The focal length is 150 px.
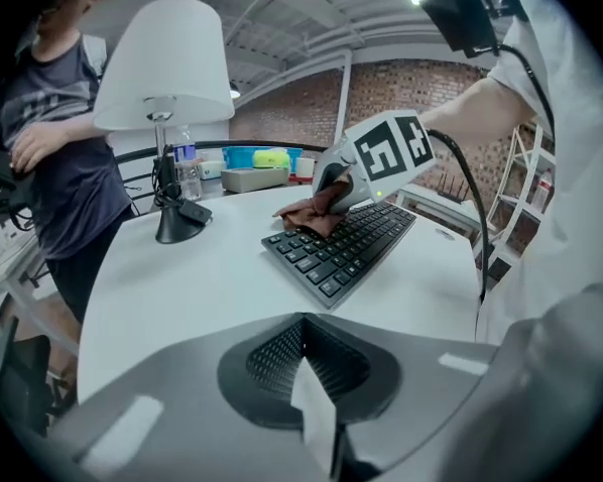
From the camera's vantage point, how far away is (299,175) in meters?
0.728

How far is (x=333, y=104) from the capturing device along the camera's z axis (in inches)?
73.99

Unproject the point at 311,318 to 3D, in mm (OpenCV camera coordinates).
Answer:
(6, 52, 96)

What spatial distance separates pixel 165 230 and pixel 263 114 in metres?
4.384

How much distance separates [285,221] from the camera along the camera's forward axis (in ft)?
0.881

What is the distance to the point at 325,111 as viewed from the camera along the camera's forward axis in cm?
201.9

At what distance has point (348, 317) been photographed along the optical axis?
14.0cm

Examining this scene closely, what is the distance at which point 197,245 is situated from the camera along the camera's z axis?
21.3cm

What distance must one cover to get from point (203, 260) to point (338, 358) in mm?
196

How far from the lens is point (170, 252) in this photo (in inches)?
7.50

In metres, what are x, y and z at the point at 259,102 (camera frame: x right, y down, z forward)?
(-1.114, -3.653, 3.099)

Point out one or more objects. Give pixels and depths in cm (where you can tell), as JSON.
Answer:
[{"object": "seated person", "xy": [50, 133]}, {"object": "keyboard", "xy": [348, 248], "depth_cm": 21.0}, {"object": "cloth", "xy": [313, 216], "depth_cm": 25.8}]

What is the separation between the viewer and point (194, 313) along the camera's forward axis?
12.4 cm

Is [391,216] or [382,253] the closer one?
[382,253]

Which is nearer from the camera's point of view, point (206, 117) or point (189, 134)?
point (206, 117)

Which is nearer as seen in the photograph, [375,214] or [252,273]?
[252,273]

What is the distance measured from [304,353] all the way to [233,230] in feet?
0.741

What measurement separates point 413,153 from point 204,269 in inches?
10.54
